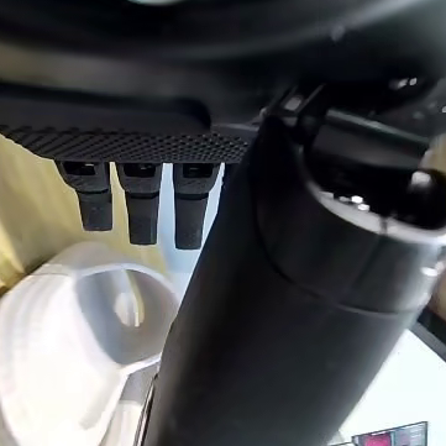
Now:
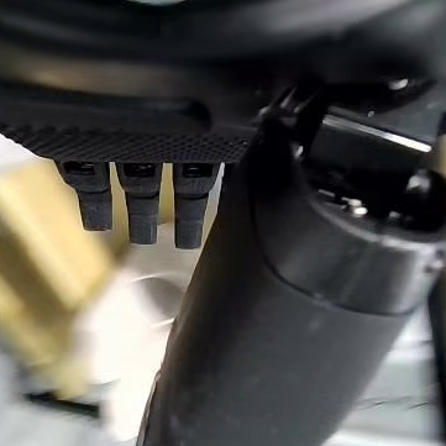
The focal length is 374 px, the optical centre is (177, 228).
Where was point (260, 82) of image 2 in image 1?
on the gripper
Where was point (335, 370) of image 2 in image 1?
on the gripper
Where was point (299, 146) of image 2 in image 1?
on the gripper
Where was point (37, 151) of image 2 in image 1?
on the gripper
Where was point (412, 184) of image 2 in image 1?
on the gripper
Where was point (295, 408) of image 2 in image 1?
on the gripper
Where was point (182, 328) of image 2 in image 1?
on the gripper
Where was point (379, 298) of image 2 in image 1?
on the gripper
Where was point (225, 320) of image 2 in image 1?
on the gripper
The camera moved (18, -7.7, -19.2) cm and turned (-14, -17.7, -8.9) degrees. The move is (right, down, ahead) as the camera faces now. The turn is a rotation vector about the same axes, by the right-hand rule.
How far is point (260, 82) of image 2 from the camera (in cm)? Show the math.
Same point in image 1: it moves with the camera, so can't triangulate
Depth ≈ 5.6 cm
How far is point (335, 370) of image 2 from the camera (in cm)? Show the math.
Same point in image 1: it moves with the camera, so can't triangulate
Depth ≈ 7.0 cm
